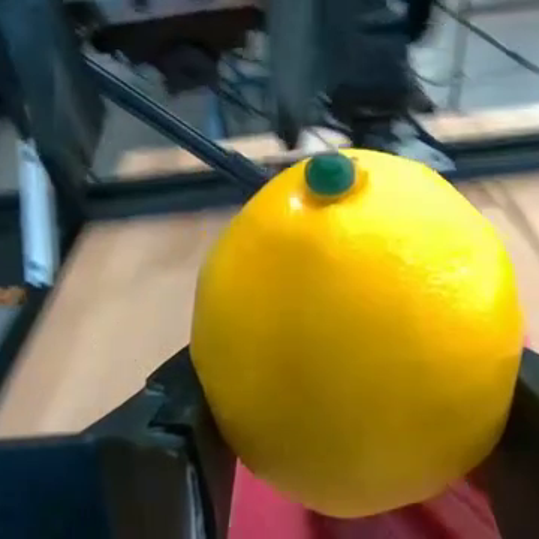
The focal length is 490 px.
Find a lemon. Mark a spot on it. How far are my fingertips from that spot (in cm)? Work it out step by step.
Where the fingertips would meet: pixel (347, 354), depth: about 10.9 cm
Lemon: pixel (357, 349), depth: about 6.6 cm
Forward = object depth - fingertip depth = 6.6 - 10.9 = -4.3 cm
Right of the fingertips: about -0.3 cm
Down from the fingertips: about -0.8 cm
Total distance = sqrt(forward^2 + right^2 + down^2) = sqrt((-4.3)^2 + (-0.3)^2 + (-0.8)^2) = 4.4 cm
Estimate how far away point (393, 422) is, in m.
0.069
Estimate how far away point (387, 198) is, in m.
0.065
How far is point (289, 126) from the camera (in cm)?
11.0
